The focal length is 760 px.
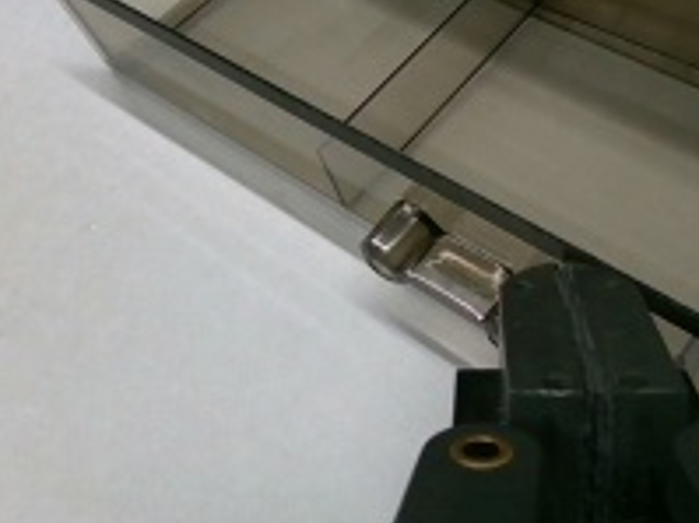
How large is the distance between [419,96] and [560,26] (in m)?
0.036

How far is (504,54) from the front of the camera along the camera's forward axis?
0.541 feet

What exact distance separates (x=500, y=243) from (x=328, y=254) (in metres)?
0.058

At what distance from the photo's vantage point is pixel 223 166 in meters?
0.167

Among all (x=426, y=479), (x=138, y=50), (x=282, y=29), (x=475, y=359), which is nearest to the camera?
(x=426, y=479)

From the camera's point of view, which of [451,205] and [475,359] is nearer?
[451,205]

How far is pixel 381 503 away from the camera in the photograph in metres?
0.117

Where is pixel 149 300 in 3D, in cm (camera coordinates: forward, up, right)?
(15.2, -0.7, -3.6)

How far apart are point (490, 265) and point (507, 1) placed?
97 millimetres

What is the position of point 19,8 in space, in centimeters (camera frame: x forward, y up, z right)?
(21.7, 6.5, -8.3)

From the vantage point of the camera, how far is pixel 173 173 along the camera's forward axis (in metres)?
0.169

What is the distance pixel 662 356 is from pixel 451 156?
0.273 ft

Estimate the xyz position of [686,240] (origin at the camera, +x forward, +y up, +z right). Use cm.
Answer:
(12.8, 0.4, 6.0)

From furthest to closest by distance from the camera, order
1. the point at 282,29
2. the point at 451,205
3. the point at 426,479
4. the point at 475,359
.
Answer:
the point at 282,29 → the point at 475,359 → the point at 451,205 → the point at 426,479

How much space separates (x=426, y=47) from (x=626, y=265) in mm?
72

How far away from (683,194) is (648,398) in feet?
0.247

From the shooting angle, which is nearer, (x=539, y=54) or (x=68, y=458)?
(x=68, y=458)

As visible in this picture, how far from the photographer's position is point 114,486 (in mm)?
132

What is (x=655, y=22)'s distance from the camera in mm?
147

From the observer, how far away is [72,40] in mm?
204

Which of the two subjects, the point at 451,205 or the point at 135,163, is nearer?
the point at 451,205

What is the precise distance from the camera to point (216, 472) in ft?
0.419

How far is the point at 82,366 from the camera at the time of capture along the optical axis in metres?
0.147
